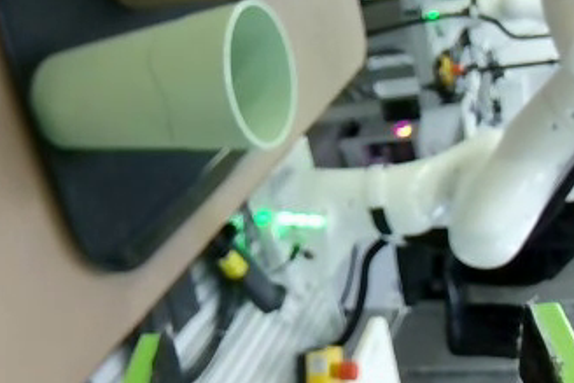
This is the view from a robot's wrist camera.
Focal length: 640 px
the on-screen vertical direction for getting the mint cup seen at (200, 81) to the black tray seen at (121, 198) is down
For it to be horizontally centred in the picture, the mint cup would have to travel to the right.
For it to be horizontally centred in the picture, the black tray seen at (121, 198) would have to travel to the right.
